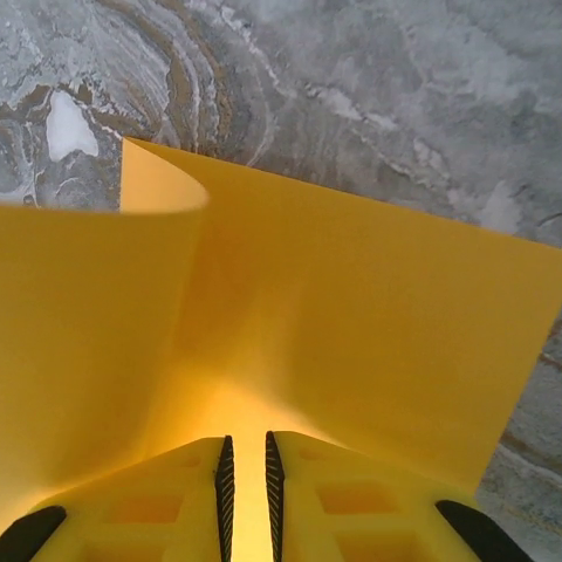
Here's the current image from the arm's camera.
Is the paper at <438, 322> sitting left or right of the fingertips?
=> right
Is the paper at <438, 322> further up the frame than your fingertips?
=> yes
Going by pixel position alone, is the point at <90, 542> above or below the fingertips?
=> below
